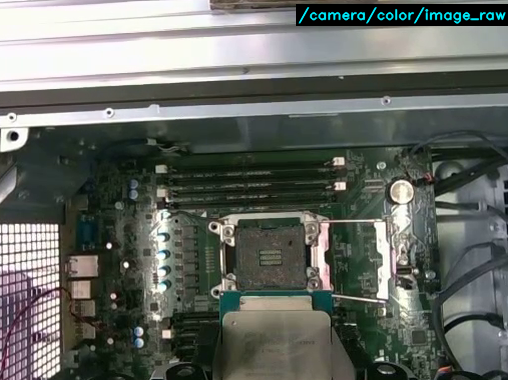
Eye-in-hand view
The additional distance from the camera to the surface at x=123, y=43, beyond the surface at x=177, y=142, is 5.6 centimetres.
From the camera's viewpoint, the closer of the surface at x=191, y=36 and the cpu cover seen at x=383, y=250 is the cpu cover seen at x=383, y=250.
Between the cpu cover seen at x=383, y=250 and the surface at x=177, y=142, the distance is 18.4 centimetres.
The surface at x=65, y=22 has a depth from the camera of 37.9 centimetres.
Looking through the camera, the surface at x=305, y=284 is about 33.1 centimetres away.
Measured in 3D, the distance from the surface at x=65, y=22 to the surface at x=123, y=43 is 6.1 centimetres.
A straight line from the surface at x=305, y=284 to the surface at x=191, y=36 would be 25.2 centimetres long.
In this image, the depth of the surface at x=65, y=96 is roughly 19.8 centimetres.
